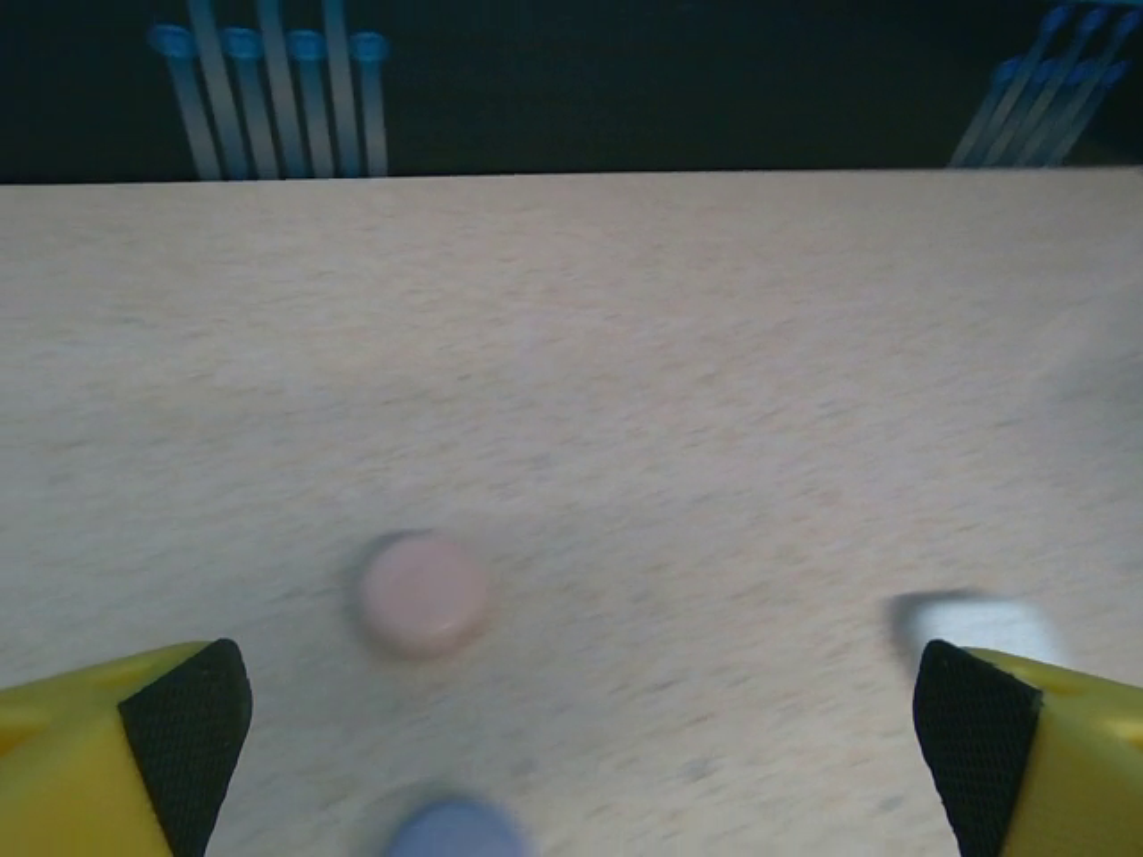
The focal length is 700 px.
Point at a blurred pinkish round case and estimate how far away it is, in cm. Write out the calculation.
Location: (424, 595)
Opposite edges: (383, 642), (463, 551)
Span in pixels = sqrt((463 - 383)^2 + (642 - 551)^2) = 121 px
Actual span: about 4.6 cm
Distance = focal length * actual span / span in pixels = 700 * 4.6 / 121 = 26.6 cm
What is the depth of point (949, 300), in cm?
47.8
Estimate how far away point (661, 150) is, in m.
0.539
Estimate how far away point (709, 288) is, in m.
0.453
